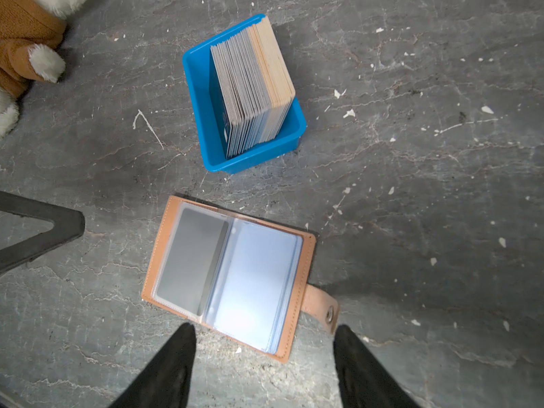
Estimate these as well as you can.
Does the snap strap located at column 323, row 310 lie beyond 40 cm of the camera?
nope
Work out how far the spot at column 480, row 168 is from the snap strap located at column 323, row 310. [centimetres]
~17.1 cm
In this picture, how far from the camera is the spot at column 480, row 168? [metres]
~0.195 m
